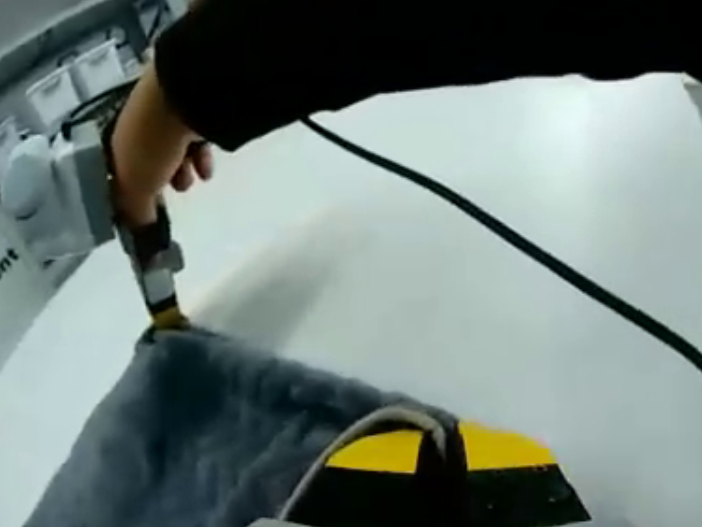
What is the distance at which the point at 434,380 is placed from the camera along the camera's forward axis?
17.9 cm

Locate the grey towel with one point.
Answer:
[187,460]

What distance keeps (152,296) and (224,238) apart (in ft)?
0.664

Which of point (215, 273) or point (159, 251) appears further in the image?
point (215, 273)

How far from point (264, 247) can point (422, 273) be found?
7.46 inches

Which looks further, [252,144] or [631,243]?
[252,144]

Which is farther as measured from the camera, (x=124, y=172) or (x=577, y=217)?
(x=577, y=217)

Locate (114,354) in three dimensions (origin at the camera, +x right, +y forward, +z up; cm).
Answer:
(-26.1, 36.7, -9.6)

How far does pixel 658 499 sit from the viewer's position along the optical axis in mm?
87

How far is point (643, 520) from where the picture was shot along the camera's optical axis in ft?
0.279

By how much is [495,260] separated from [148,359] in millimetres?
257

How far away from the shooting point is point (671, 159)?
8.22 inches

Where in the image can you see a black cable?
(579,283)

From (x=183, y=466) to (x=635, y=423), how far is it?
23.5 cm

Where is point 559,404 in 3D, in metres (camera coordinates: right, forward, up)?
(0.082, 0.138, -0.059)

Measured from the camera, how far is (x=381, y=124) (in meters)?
0.530

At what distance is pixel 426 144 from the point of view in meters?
0.402

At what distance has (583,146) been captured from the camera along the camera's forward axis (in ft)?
0.895

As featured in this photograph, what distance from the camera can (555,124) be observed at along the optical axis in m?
0.323

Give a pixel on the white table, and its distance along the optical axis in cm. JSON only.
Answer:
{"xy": [514, 161], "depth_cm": 30.0}
